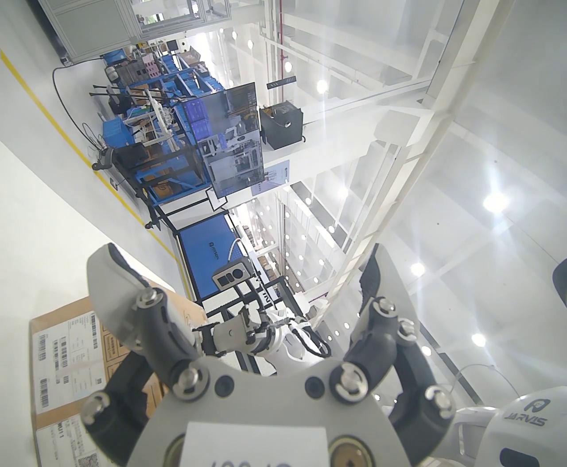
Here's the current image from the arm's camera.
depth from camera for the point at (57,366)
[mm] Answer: It's roughly 230 millimetres from the lens.
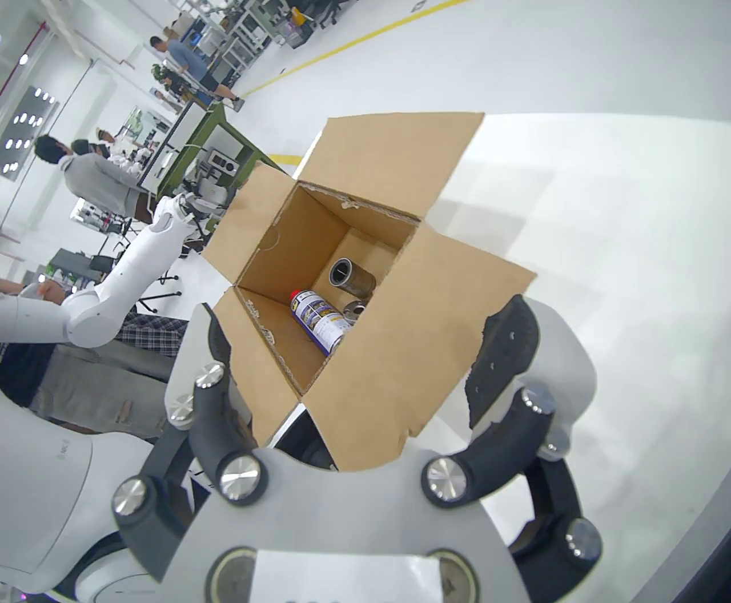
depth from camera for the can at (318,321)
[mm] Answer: It's roughly 458 millimetres from the lens.
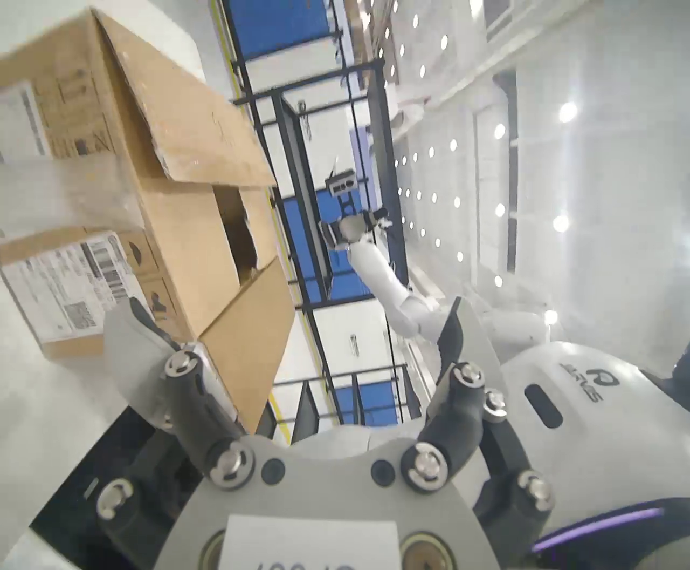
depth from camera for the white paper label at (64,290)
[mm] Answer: It's roughly 198 millimetres from the lens.
